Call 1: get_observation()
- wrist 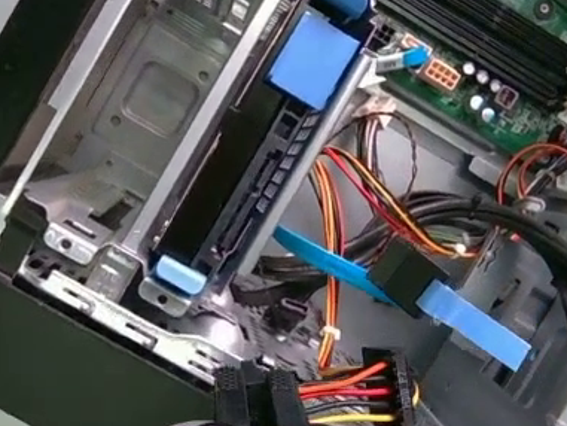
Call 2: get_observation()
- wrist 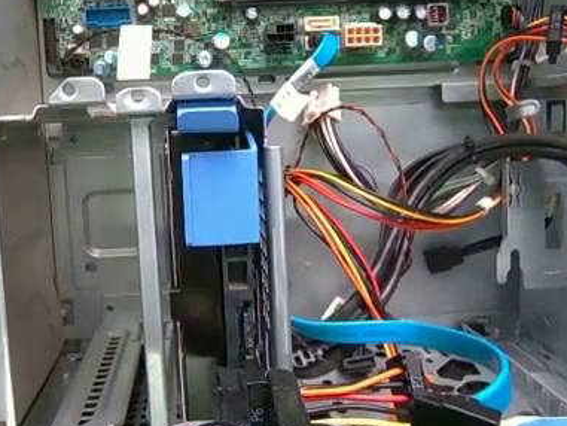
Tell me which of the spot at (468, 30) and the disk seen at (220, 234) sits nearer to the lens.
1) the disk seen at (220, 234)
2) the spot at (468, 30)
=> 1
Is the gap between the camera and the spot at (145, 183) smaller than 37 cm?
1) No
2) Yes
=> 2
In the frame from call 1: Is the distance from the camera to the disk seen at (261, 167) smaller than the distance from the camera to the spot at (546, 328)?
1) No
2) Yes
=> 2
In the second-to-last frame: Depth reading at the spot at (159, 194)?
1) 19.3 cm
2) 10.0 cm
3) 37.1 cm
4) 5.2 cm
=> 1
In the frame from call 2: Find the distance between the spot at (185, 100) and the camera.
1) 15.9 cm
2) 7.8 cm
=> 1
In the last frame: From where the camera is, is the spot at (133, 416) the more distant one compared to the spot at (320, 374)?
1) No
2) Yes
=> 1
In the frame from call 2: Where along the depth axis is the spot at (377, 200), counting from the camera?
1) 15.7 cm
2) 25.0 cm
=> 2
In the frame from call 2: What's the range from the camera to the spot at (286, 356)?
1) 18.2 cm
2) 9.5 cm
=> 1
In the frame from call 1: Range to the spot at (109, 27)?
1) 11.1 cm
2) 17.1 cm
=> 2
